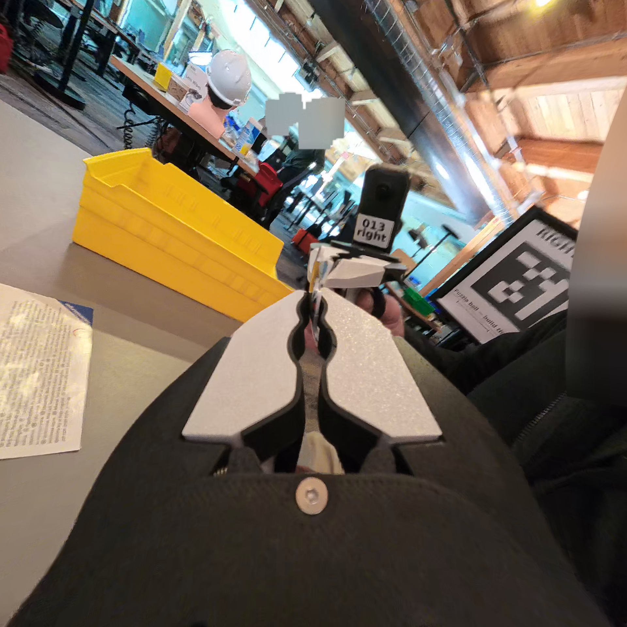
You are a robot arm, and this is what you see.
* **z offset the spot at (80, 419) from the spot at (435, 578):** 159 mm
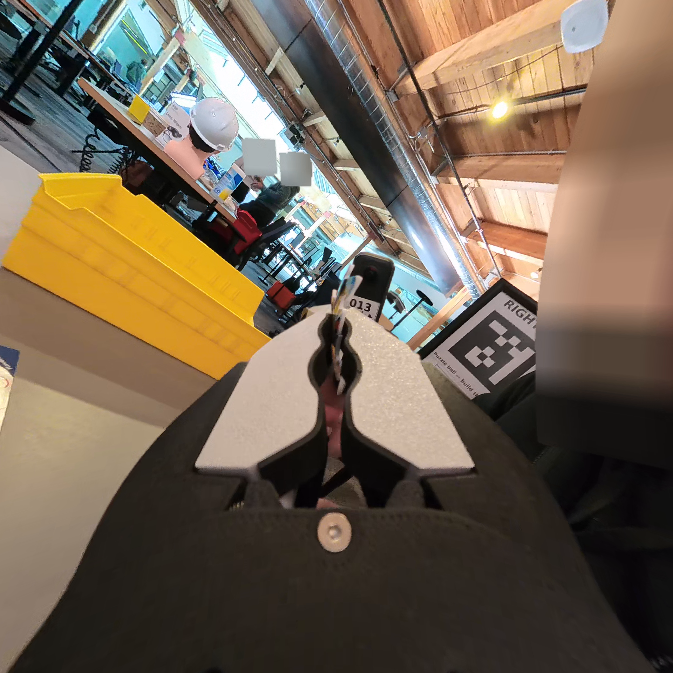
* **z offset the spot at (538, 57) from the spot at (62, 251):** 2109 mm
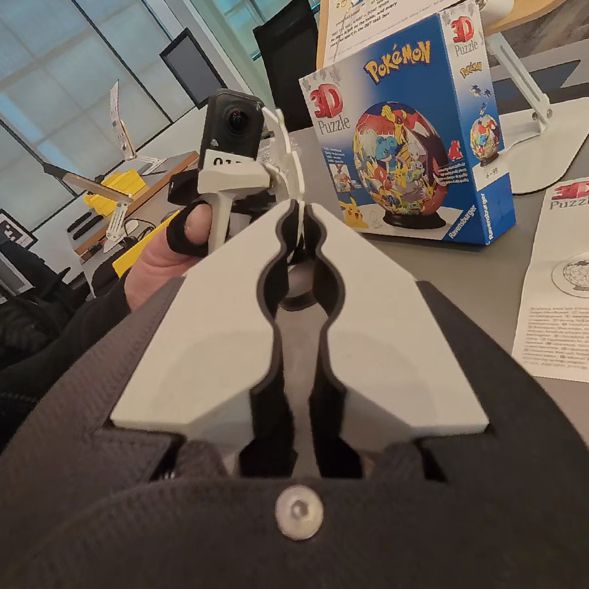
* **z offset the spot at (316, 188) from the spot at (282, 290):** 603 mm
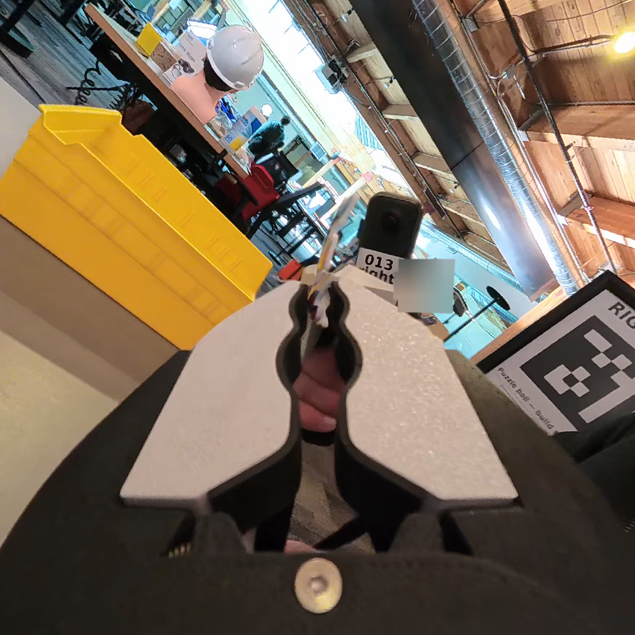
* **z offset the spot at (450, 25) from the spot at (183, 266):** 2952 mm
